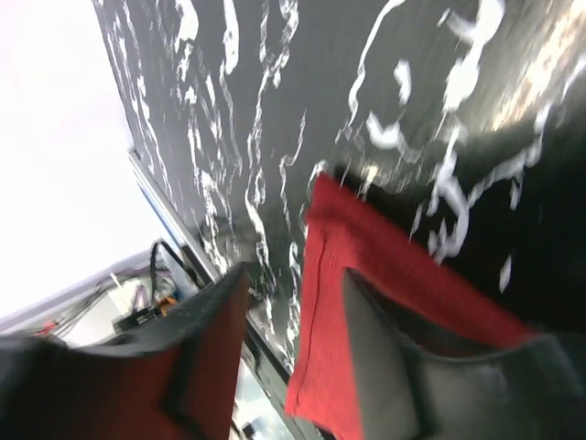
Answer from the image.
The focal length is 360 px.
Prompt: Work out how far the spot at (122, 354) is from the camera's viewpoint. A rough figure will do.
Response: About 48 mm from the camera.

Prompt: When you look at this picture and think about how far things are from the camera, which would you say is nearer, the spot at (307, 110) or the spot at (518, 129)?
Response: The spot at (518, 129) is in front.

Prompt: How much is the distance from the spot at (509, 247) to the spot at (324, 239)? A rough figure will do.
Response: Approximately 76 mm.

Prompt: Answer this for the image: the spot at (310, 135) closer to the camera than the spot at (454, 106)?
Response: no

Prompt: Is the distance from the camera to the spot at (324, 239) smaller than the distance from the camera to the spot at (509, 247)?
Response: no

